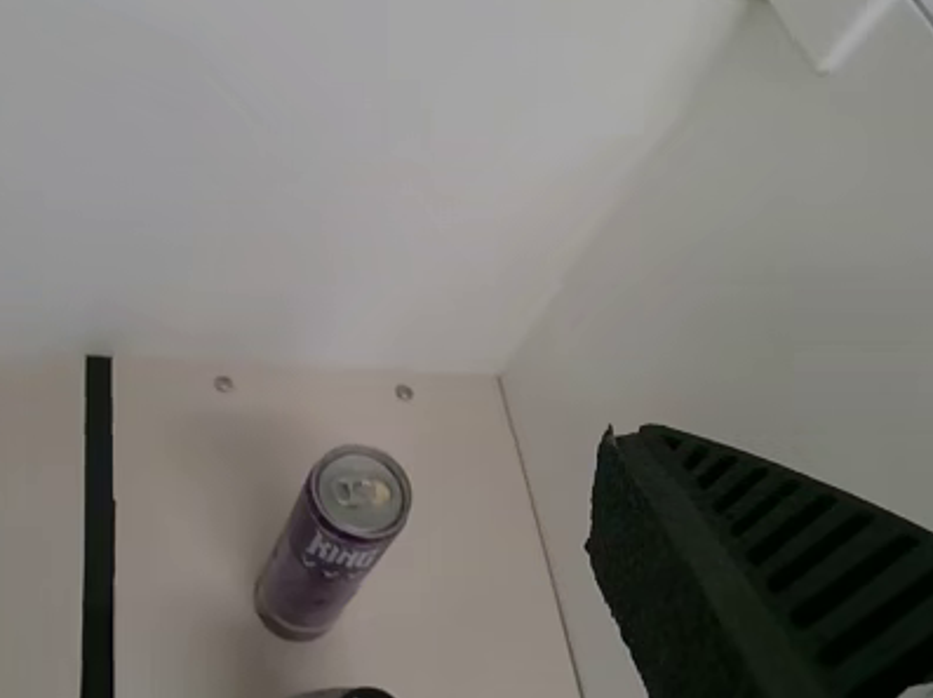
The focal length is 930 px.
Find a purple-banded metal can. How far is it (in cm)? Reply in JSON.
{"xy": [351, 513], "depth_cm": 47.0}
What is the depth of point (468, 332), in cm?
69.9
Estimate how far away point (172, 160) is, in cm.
52.6
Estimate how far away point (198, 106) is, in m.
0.497
